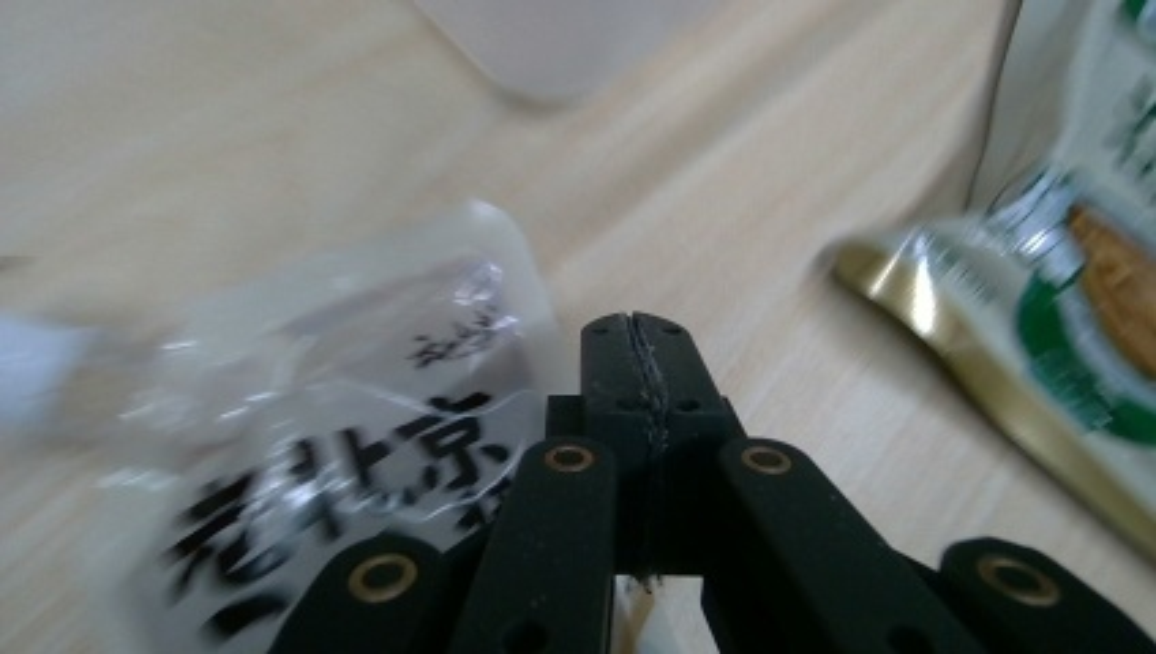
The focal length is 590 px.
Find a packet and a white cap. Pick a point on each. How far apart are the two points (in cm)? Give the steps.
Packet: pixel (333, 421), depth: about 11.9 cm
White cap: pixel (42, 347), depth: about 11.4 cm
Difference in the image plane: about 5.7 cm
Depth difference = 11.9 - 11.4 = 0.5 cm
Straight-line distance = sqrt(difference in the image plane^2 + depth difference^2) = sqrt(5.7^2 + 0.5^2) = 5.7 cm
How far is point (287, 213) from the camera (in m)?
0.13
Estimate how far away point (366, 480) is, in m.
0.12
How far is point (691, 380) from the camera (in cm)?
8.6
